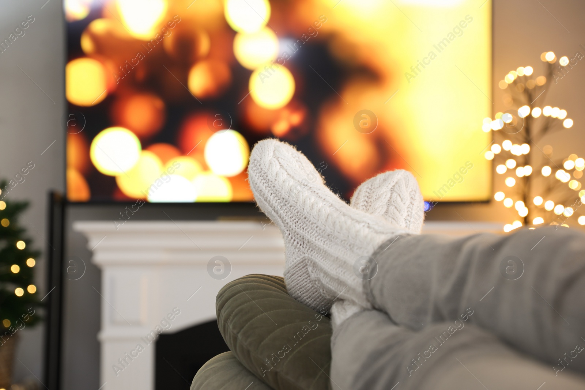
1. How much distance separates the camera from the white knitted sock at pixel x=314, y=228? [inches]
28.5
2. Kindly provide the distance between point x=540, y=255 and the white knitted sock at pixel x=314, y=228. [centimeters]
28.4
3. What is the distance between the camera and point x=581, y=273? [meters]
0.503
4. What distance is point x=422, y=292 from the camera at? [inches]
21.9
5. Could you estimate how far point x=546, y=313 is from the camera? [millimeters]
508
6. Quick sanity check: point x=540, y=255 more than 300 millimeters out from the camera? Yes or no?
Yes.
